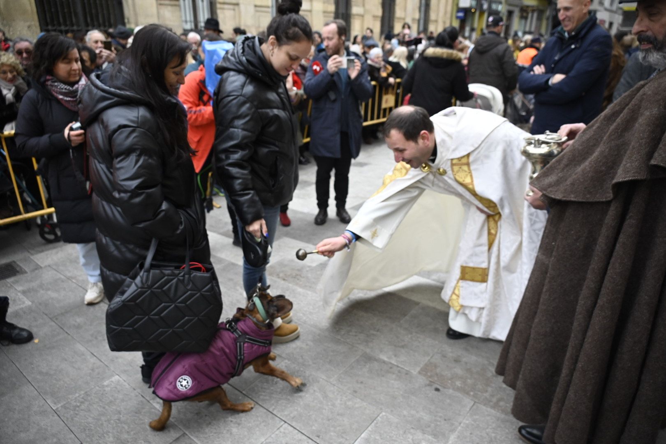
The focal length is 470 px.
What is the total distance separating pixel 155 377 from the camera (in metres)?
2.18

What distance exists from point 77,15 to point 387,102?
7.46 m

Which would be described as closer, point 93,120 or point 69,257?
point 93,120

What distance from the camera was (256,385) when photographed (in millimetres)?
2586

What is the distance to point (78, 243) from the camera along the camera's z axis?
127 inches

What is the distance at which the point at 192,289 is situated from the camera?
204 centimetres

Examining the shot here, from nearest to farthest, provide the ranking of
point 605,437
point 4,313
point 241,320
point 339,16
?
point 605,437
point 241,320
point 4,313
point 339,16

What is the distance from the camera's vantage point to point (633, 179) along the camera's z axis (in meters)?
1.46

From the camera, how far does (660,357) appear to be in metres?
1.54

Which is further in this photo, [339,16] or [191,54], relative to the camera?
[339,16]

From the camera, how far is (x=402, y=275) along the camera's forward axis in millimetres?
3422

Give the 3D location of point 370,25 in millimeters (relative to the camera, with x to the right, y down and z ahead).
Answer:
(1623, -8565, 20312)

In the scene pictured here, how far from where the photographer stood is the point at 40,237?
4.55 m

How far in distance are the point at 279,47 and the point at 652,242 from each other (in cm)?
188

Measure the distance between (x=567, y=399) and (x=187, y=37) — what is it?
30.5 feet

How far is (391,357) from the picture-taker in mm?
2812

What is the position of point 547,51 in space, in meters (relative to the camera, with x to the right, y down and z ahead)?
(1.82, -1.45, 3.96)

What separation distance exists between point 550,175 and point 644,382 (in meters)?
0.79

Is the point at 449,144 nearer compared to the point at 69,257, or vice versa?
the point at 449,144

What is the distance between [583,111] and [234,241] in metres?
3.23

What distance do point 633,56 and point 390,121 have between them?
3.04 meters

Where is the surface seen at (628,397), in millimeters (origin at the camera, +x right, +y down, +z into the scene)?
(1031, 611, 1623)

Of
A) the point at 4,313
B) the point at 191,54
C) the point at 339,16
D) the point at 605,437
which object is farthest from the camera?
the point at 339,16
